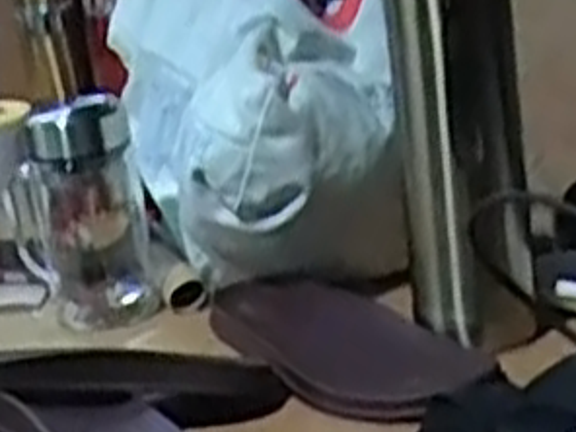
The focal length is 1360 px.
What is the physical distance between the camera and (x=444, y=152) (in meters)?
0.860

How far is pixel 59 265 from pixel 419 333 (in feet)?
0.975

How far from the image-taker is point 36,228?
1014 millimetres

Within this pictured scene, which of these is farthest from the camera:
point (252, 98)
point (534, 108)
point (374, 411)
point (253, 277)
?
point (534, 108)

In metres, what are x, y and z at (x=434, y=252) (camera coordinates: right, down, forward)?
(0.094, 0.023, 0.872)

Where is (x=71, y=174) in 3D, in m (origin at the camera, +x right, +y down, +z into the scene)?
(-0.153, -0.030, 0.959)

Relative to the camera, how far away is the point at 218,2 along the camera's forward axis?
103.4 centimetres

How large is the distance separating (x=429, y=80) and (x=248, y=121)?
129 millimetres

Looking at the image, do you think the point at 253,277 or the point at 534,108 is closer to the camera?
the point at 253,277

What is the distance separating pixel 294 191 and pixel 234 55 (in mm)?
106

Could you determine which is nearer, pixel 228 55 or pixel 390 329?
pixel 390 329

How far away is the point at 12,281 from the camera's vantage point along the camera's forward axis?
1078 mm

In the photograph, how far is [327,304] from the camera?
34.57 inches

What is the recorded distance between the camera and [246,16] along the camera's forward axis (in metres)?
0.968

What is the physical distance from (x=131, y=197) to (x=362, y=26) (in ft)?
0.711

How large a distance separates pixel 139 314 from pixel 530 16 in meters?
0.372

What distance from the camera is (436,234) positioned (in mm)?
871

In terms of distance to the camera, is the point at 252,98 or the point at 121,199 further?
the point at 121,199

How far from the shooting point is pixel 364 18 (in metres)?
1.036

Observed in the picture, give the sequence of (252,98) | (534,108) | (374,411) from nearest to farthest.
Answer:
(374,411), (252,98), (534,108)

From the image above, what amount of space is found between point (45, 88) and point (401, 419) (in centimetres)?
60.9

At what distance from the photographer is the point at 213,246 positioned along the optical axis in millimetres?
986

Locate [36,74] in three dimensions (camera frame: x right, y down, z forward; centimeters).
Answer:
(-23.1, -12.9, 125.0)
